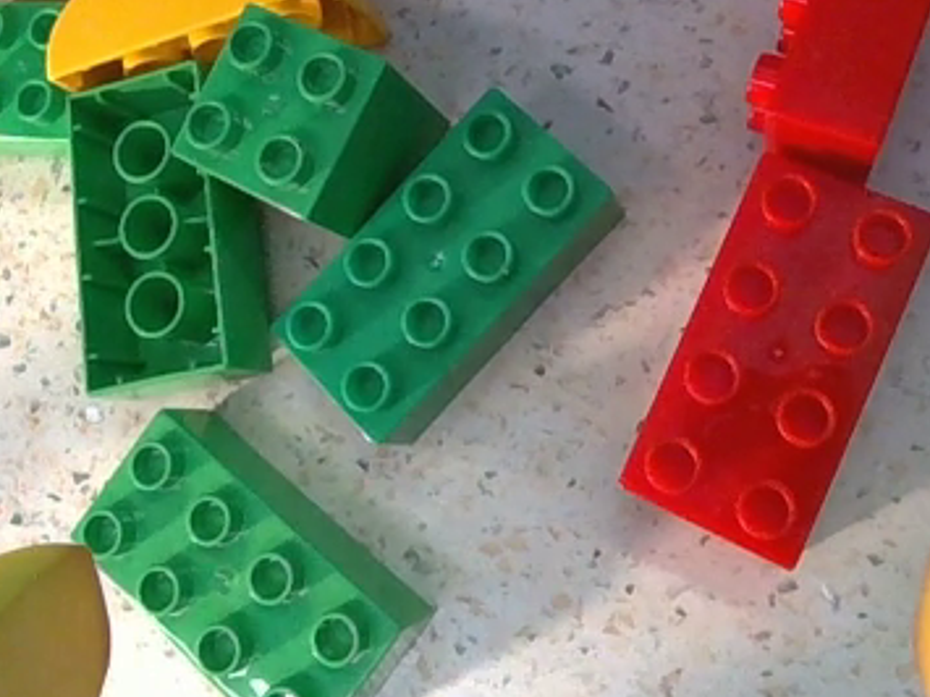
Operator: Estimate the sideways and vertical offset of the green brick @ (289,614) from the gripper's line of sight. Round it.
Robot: 2 inches to the left / 3 inches down
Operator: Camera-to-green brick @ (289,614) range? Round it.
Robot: 7 inches
